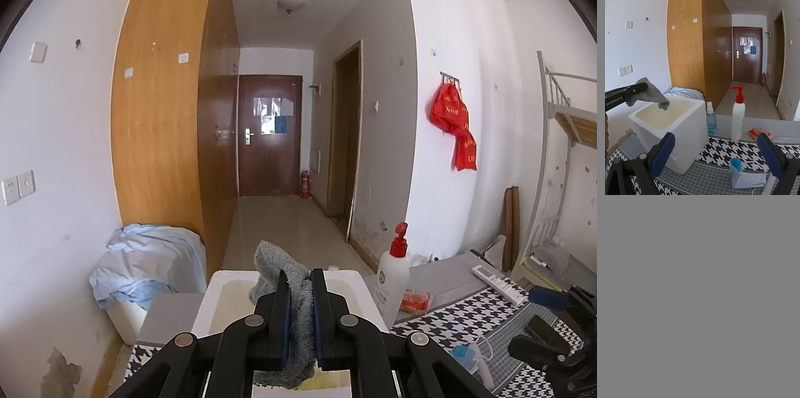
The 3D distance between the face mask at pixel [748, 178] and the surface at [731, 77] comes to 3.53 m.
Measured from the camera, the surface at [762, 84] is 3.15 m away.
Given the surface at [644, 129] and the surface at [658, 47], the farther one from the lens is the surface at [658, 47].
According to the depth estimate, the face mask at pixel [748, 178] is 0.20 m from the camera.
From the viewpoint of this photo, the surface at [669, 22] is 1.28 m away.
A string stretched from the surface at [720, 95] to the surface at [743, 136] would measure 1.94 m.
